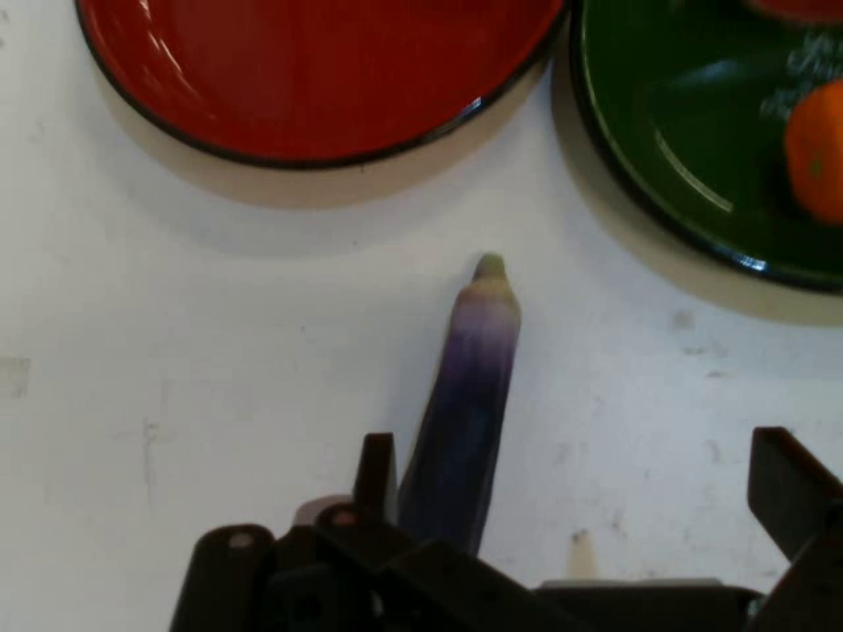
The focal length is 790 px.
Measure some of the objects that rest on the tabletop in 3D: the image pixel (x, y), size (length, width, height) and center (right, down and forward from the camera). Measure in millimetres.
purple eggplant: [445, 491]; [121, 32, 40]; [20, 30, 324] mm

